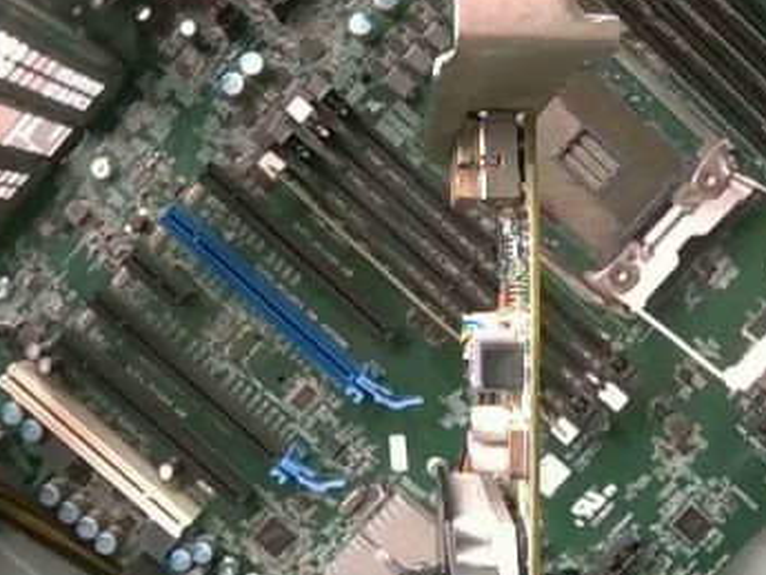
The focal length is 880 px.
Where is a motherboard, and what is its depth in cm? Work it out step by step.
Position in the image: (223, 325)
Opposite edges: (162, 24), (757, 532)
Apparent span = √((757 - 162)² + (532 - 24)²) = 782 px
Physical span ≈ 29.1 cm
Depth = focal length · physical span / apparent span = 880 · 29.1 / 782 = 32.7 cm
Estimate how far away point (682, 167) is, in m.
0.318
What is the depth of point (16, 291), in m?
0.324
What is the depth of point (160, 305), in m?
0.324
